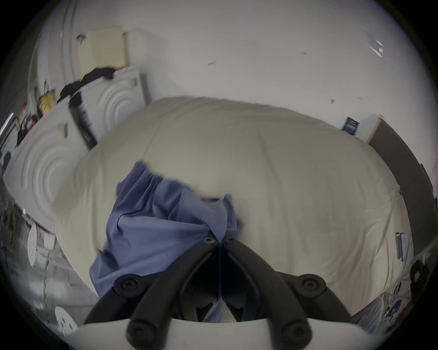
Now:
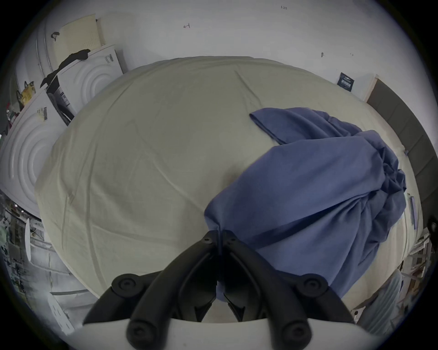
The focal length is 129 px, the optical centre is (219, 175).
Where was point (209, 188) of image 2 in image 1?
hidden
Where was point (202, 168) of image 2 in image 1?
hidden
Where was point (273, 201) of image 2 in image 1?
hidden
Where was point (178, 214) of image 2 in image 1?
hidden
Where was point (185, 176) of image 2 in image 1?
hidden
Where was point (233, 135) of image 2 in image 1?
[244, 227]
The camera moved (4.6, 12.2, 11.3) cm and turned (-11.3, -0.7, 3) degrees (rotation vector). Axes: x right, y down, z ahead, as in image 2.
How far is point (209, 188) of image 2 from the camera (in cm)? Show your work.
Same point in image 1: hidden, so can't triangulate
Estimated depth: about 14.9 cm
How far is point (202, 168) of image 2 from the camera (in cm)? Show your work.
Same point in image 1: hidden, so can't triangulate
Estimated depth: about 16.3 cm
